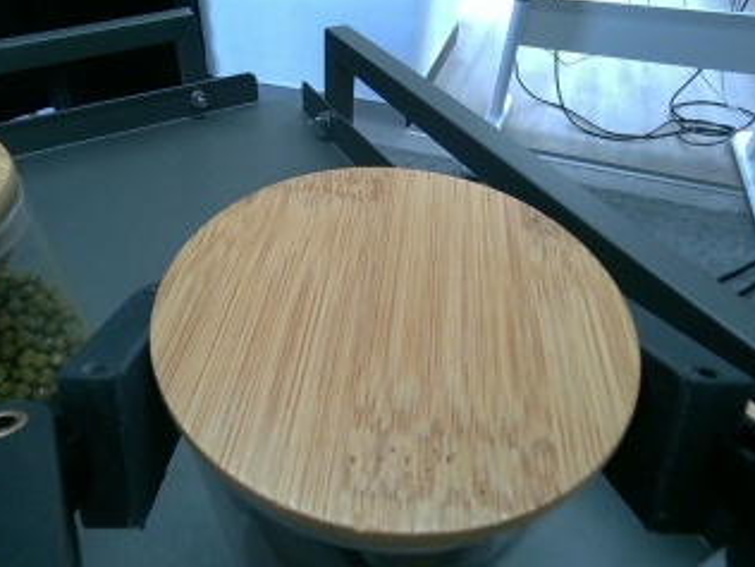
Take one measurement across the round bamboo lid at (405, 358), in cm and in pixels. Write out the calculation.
Actual size: about 6.4 cm
Endpoints: (154, 358), (639, 358)
Size in pixels = 639 - 154 = 485 px
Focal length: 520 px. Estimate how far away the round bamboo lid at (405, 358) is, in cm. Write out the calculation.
Depth = focal length * actual size / size in pixels = 520 * 6.4 / 485 = 6.9 cm
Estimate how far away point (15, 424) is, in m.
0.06
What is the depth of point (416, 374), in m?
0.07
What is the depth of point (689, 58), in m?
1.42
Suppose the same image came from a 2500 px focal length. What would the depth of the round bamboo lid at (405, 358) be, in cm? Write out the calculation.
Depth = focal length * actual size / size in pixels = 2500 * 6.4 / 485 = 33.0 cm
